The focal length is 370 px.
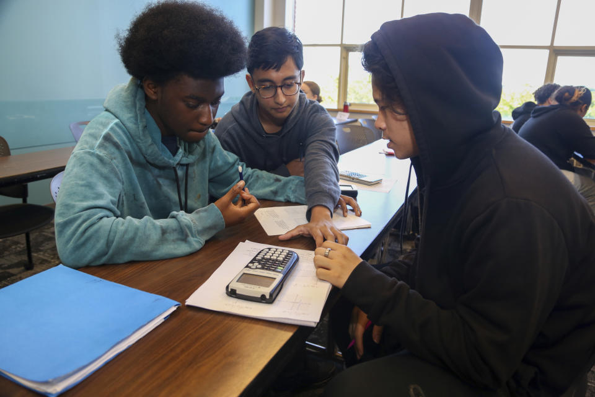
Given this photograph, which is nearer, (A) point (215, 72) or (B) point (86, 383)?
(B) point (86, 383)

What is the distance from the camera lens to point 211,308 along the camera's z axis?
2.37 feet

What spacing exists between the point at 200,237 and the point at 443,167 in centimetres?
63

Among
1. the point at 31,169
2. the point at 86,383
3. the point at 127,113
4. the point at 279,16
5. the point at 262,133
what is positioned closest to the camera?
the point at 86,383

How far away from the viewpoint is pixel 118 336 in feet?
2.01

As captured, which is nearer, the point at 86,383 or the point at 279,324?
the point at 86,383

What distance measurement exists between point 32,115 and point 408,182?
367 centimetres

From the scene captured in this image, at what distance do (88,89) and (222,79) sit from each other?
142 inches

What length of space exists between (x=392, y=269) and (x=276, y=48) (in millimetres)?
959

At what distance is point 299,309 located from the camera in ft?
2.39

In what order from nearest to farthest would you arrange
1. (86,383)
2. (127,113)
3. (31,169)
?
(86,383) → (127,113) → (31,169)

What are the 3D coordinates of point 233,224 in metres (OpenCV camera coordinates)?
(-0.18, 0.07, 1.08)

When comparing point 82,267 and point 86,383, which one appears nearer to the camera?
point 86,383

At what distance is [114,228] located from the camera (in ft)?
2.84

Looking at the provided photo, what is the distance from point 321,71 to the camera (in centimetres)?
694

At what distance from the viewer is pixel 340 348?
1.18 meters

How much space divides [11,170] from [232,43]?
6.24 ft

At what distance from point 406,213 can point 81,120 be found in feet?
12.5

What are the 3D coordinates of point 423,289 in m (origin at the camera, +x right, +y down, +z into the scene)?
(0.30, 0.22, 0.89)

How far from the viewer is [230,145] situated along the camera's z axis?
1.76 m

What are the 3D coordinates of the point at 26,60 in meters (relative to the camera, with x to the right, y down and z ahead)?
(-2.44, -1.24, 3.37)

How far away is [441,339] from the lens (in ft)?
2.37

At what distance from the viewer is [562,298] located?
74 cm
